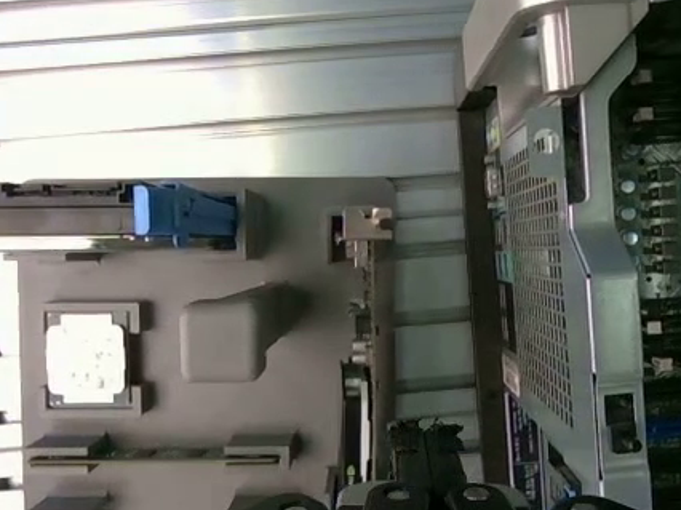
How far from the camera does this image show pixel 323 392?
368 mm

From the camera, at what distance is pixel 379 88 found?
0.369 metres

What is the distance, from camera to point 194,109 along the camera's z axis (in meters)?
0.378

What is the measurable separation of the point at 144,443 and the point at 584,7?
323 millimetres

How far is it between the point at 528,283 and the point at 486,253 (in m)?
0.072

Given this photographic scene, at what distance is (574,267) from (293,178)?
19.7 cm

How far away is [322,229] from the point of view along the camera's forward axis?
14.40 inches

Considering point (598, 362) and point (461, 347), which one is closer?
point (598, 362)

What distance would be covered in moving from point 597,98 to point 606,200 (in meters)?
0.036

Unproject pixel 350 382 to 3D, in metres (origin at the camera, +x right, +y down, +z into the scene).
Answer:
(0.005, 0.060, 0.296)

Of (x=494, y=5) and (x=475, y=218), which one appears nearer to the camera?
(x=494, y=5)

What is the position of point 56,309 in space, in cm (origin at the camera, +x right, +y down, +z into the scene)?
(-15.9, 3.1, 36.4)

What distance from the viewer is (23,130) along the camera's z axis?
0.386 metres

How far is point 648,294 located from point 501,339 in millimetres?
87

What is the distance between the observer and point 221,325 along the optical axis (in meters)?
0.230

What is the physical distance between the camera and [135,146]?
38.1cm

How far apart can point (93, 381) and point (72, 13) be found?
0.705 ft

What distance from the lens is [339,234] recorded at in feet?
1.079

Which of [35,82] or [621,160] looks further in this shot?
[35,82]

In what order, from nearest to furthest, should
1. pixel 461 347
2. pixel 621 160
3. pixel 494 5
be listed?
1. pixel 494 5
2. pixel 621 160
3. pixel 461 347

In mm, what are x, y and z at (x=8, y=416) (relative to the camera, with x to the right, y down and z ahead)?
(-199, 97, 391)

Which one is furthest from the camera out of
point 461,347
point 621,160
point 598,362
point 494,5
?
point 461,347

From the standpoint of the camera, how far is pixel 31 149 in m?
0.386
